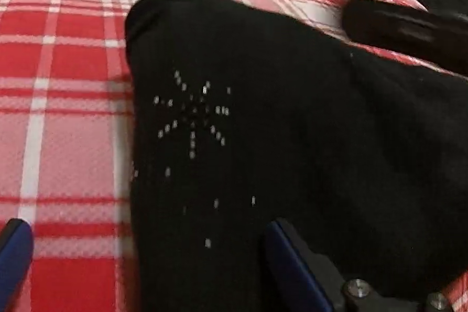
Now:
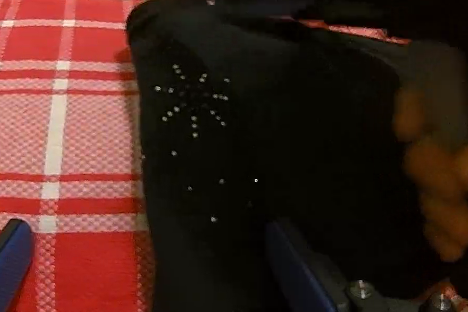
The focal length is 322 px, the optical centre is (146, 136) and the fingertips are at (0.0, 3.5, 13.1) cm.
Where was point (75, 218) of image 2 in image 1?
[52, 242]
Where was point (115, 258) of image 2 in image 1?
[93, 284]
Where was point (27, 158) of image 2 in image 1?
[3, 180]
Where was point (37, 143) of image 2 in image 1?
[14, 165]
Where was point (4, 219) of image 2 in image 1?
out of view
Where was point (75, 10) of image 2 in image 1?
[56, 26]
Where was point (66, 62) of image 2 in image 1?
[44, 80]
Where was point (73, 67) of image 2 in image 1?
[52, 86]
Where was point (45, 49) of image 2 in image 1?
[24, 66]
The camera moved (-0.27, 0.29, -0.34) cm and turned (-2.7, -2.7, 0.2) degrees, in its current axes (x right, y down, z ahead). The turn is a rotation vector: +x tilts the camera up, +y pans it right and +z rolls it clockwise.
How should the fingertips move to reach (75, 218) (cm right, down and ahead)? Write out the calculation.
Match in image 1: (52, 242)
Lens distortion: too large to triangulate
Depth ≈ 12.5 cm
Right of the camera ≈ -2.9 cm
Down from the camera ≈ 3.3 cm
Offset = (right, down, depth) − fingertips = (-2.9, 3.3, 12.5) − (0.0, 3.5, 13.1) = (-2.9, -0.2, -0.6) cm
If I closed now, would that point be between the fingertips? maybe
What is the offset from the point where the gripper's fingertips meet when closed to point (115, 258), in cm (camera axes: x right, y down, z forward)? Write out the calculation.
Match in image 1: (93, 284)
Lens distortion: too large to triangulate
Depth ≈ 11.9 cm
Right of the camera ≈ -1.2 cm
Down from the camera ≈ 4.8 cm
Offset = (right, down, depth) − fingertips = (-1.2, 4.8, 11.9) − (0.0, 3.5, 13.1) = (-1.2, 1.3, -1.2) cm
If I closed now, would that point be between the fingertips? yes
